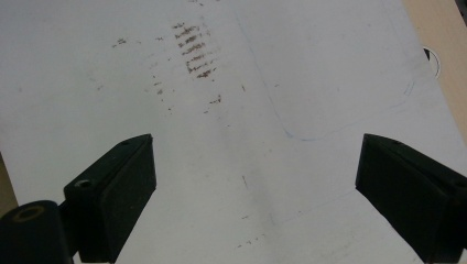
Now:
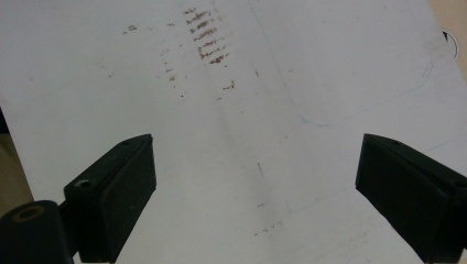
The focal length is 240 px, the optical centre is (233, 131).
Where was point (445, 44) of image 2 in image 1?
[426, 62]
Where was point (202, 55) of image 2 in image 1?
[189, 69]
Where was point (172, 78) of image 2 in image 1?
[160, 91]
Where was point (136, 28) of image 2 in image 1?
[125, 41]
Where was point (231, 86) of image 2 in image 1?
[218, 100]
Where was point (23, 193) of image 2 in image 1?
[11, 200]
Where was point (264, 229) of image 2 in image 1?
[248, 241]
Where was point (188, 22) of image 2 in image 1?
[177, 36]
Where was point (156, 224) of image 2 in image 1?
[142, 236]
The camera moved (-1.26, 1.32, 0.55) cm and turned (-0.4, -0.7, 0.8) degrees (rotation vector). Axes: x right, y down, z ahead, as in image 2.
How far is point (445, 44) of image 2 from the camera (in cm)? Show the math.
Match in image 1: (426, 62)
Lens distortion: small
Corrected for the turn = (426, 62) rotated by (0.4, 0.7, -0.8) degrees = (430, 57)
Parallax in x = 430 - 445 = -15 px
Pixels from centre = 430 - 233 = 197 px
Depth = (focal length · move right - pixels from centre · move ahead) / parallax = (240 · (-1.26) - 197 · 0.55) / (-15) = (-302.4 - 108.35) / (-15) = -410.75 / (-15) = 27.4 cm
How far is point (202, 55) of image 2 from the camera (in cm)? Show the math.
Match in image 1: (189, 69)
Lens distortion: small
Corrected for the turn = (189, 69) rotated by (0.4, 0.7, -0.8) degrees = (191, 68)
Parallax in y = 68 - 55 = 13 px
Pixels from centre = 68 - 131 = -63 px
Depth = (focal length · move down - pixels from centre · move ahead) / parallax = (240 · 1.32 - (-63) · 0.55) / 13 = (316.8 - (-34.65)) / 13 = 351.45 / 13 = 27.0 cm
